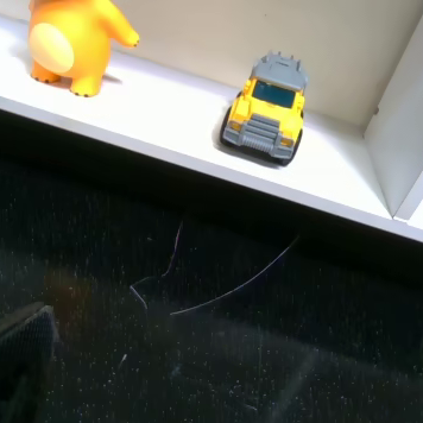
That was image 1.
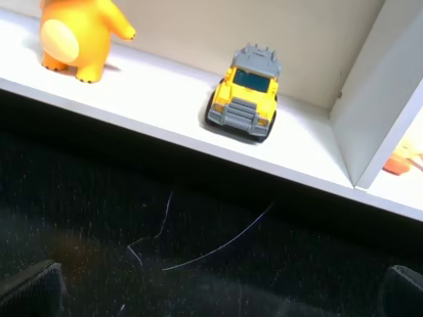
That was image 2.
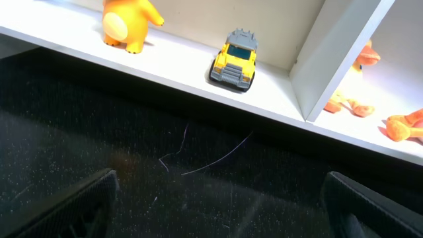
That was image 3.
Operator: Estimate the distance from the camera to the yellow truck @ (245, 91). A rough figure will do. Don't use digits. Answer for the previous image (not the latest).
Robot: twenty-nine centimetres
